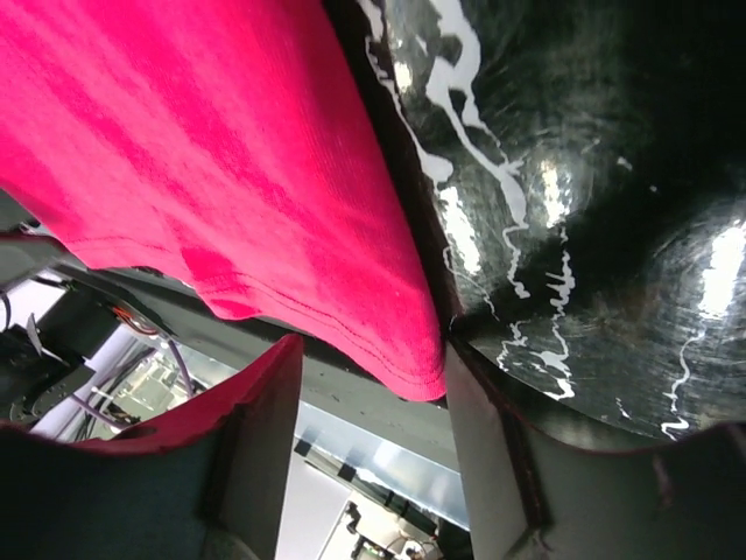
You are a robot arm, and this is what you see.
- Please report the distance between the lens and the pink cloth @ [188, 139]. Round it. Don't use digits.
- Twelve centimetres
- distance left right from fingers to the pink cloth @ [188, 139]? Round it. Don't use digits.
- Left: five centimetres
